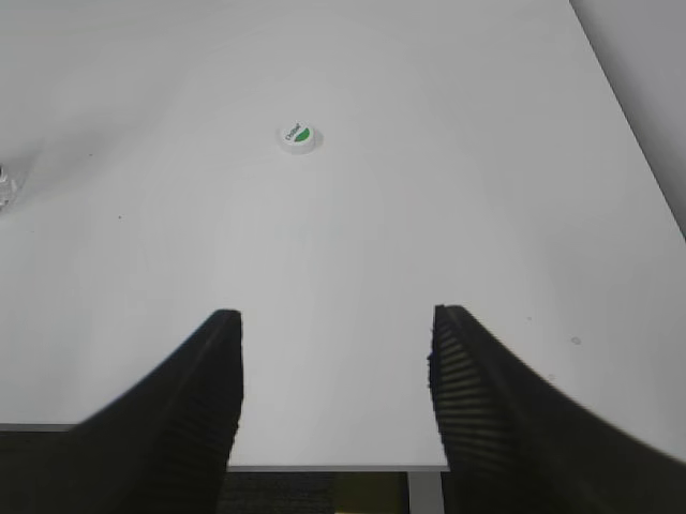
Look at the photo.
What's the distance to the cap @ (297, 135) from the camera position?
1: 47 cm
2: 67 cm

1: 47 cm

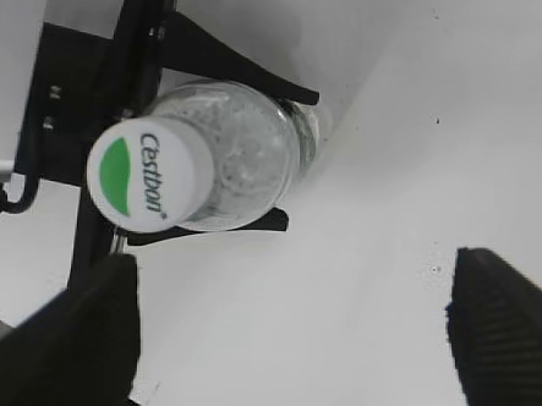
What's the distance to pixel (252, 354) from the camera position?
1: 36 cm
2: 68 cm

1: 36 cm

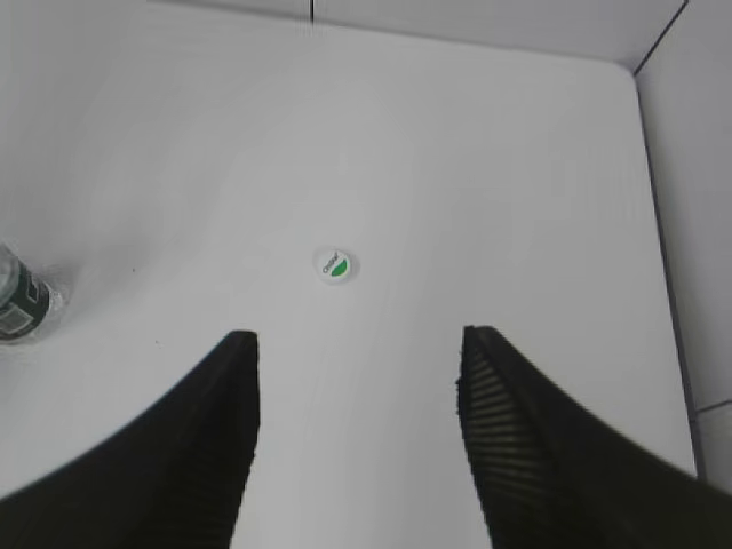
What's the distance to pixel (101, 52) from the camera position?
1: 41 cm
2: 92 cm
3: 61 cm
4: 138 cm

3: 61 cm

